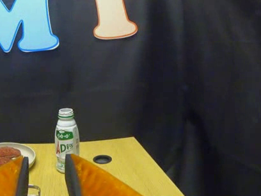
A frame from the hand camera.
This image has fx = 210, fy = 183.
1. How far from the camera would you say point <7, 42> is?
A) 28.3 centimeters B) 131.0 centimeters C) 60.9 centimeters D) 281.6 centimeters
C)
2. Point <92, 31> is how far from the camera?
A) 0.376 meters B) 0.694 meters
B)
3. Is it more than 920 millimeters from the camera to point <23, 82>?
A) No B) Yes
A)
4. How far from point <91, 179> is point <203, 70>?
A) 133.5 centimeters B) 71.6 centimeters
B)
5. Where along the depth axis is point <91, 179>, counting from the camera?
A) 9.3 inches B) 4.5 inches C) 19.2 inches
B)
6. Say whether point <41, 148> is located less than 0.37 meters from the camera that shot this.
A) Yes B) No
B)
